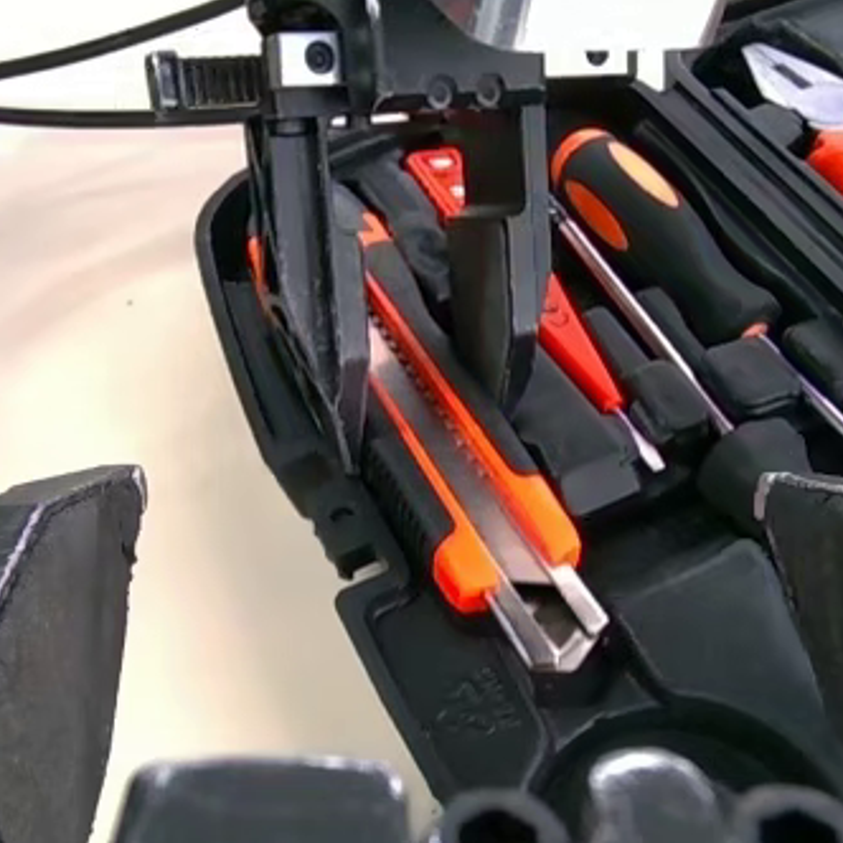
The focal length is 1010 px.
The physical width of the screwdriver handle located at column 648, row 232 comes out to 2.3 cm.
